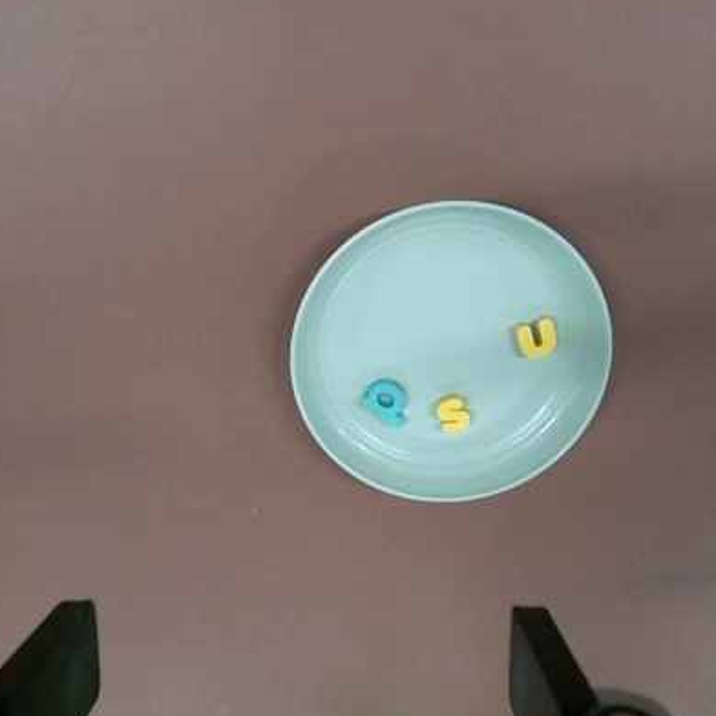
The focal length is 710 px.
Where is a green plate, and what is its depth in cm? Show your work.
Position in the image: (419, 305)
Opposite edges: (291, 351), (610, 351)
Apparent span = 610 − 291 = 319 px
Real span ≈ 19.4 cm
Distance from the camera = focal length × real span ÷ apparent span = 710 × 19.4 ÷ 319 = 43.2 cm
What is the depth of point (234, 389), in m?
0.468
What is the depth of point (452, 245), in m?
0.427
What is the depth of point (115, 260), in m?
0.436
